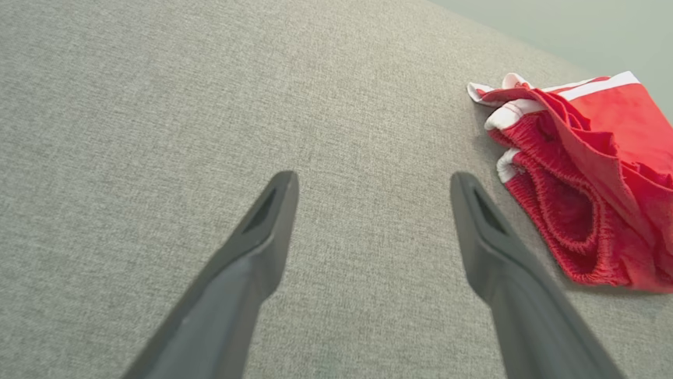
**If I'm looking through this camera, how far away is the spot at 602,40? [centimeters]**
roughly 69.5cm

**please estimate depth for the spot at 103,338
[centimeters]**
roughly 14.4cm

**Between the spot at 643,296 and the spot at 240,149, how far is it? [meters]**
roughly 0.250m

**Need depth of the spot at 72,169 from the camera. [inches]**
roughly 6.4in

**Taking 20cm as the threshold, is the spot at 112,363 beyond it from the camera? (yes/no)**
no

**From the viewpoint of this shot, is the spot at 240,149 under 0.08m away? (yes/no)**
no

